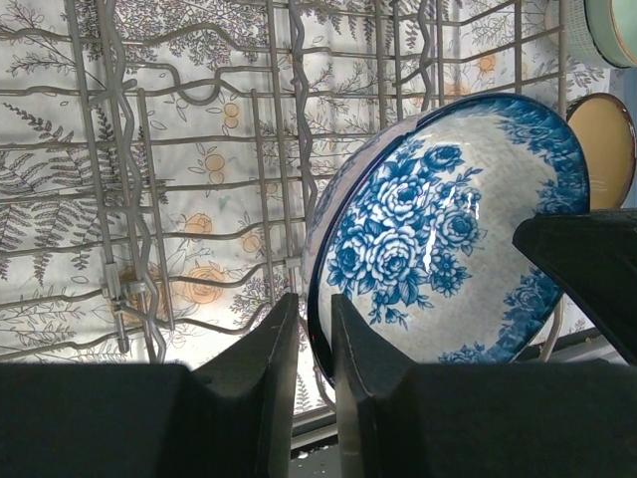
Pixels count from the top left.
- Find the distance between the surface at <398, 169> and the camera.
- ~17 cm.
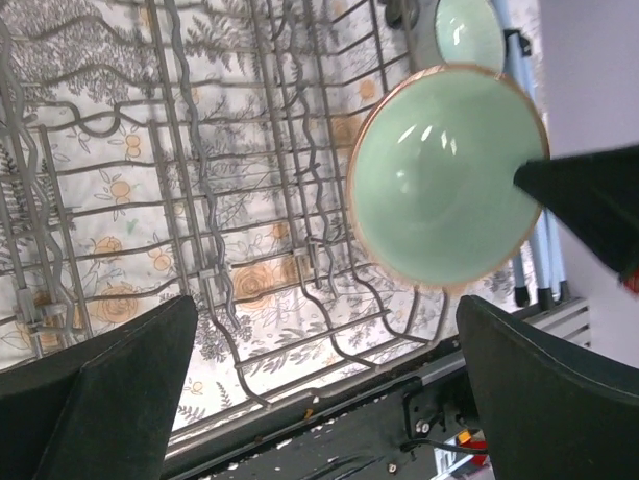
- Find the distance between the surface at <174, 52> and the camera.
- ~34 cm.
